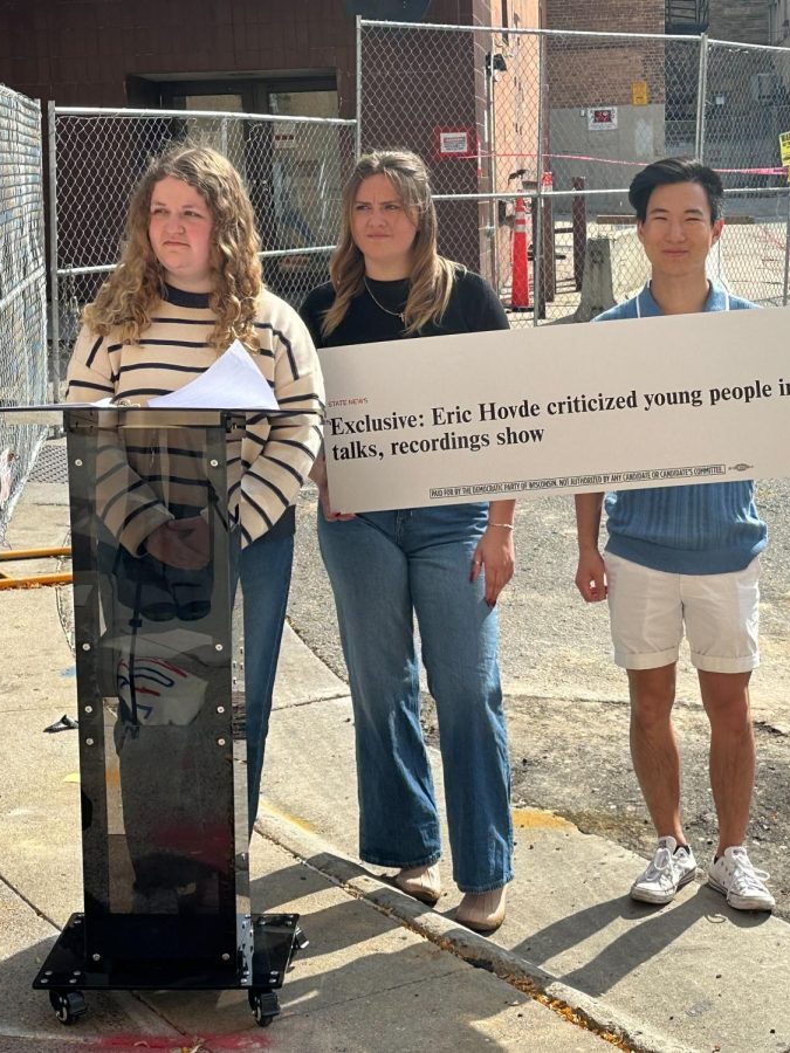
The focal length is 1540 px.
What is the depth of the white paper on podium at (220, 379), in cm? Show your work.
Opposite edges: (148, 401), (278, 404)
Actual size ≈ 26.0 cm
Size in pixels = √((278 − 148)² + (404 − 401)²) = 130 px
Distance = focal length × actual size / size in pixels = 1540 × 26.0 / 130 = 308.0 cm
